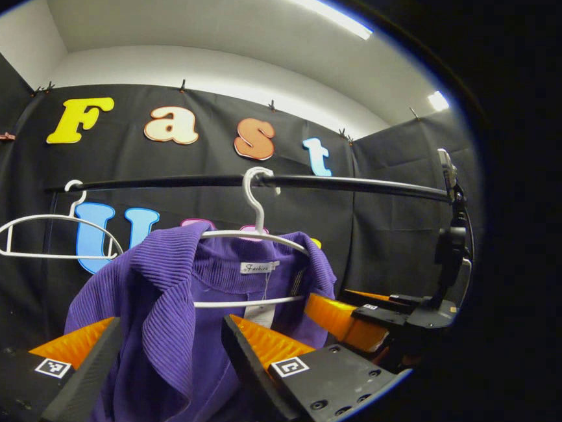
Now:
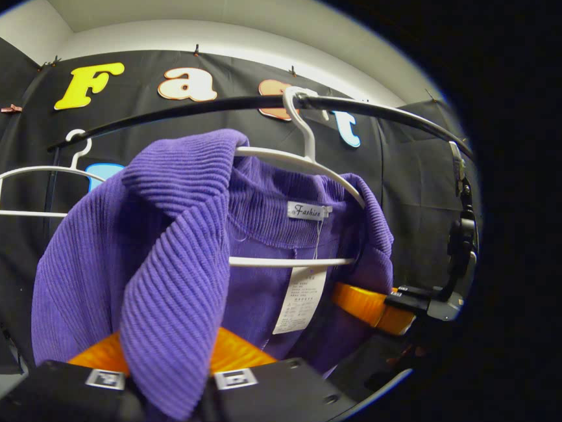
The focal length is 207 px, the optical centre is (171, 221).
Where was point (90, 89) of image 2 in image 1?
[81, 125]
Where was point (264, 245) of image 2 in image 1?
[223, 292]
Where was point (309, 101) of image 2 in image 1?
[263, 180]
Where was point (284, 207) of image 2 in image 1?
[238, 267]
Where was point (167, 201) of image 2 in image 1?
[158, 283]
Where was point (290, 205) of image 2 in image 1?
[242, 265]
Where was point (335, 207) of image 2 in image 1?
[284, 260]
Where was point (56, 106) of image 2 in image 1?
[48, 139]
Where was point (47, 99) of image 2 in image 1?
[40, 130]
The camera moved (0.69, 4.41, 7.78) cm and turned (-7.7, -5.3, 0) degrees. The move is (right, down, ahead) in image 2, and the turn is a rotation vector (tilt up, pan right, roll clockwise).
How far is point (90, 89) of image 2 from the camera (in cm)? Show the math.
Same point in image 1: (81, 125)
Lens distortion: too large to triangulate
Depth by eye ≈ 70.3 cm
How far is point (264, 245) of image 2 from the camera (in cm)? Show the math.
Same point in image 1: (223, 292)
Lens distortion: too large to triangulate
Depth by eye ≈ 15.9 cm
